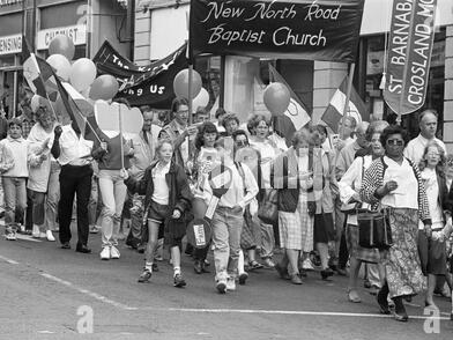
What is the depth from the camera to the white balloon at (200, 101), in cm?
1842.2
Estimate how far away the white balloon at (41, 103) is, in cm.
1548.8
